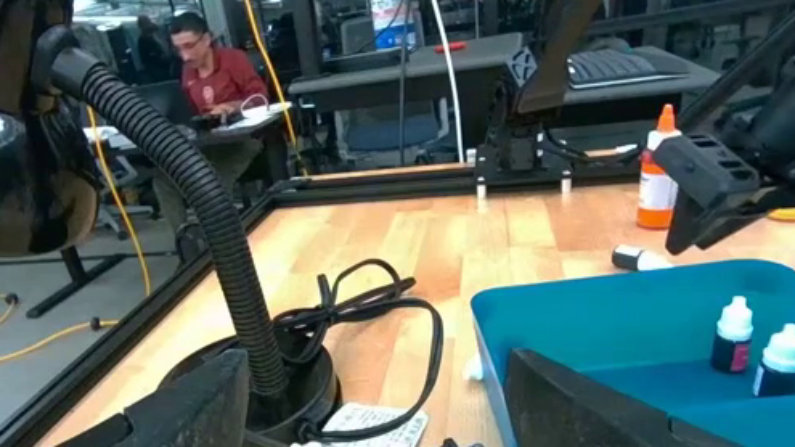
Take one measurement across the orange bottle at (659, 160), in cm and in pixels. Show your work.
Actual span ≈ 11.8 cm
Opposite edges: (654, 226), (664, 106)
Apparent span = √((664 − 654)² + (226 − 106)²) = 120 px
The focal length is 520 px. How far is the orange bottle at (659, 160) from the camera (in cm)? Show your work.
Depth = focal length × actual span / apparent span = 520 × 11.8 / 120 = 51.1 cm
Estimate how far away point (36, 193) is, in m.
0.299
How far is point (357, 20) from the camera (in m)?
2.491
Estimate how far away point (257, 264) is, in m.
0.617
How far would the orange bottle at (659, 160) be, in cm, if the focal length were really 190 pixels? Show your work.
Depth = focal length × actual span / apparent span = 190 × 11.8 / 120 = 18.7 cm
